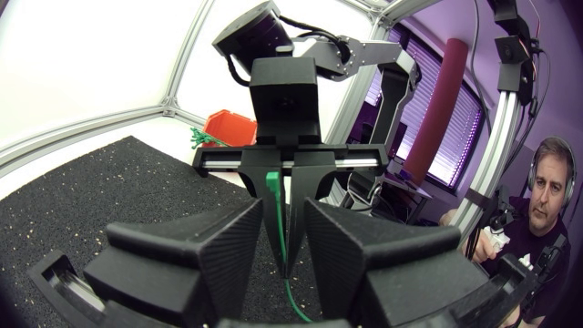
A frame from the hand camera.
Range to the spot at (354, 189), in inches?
18.8 inches

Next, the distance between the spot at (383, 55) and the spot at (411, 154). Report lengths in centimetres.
217.7 centimetres

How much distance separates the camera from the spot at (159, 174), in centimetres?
37.8 centimetres

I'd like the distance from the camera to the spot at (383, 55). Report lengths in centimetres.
30.3 centimetres

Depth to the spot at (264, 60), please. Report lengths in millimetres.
128 millimetres

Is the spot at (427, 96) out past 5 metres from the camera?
No

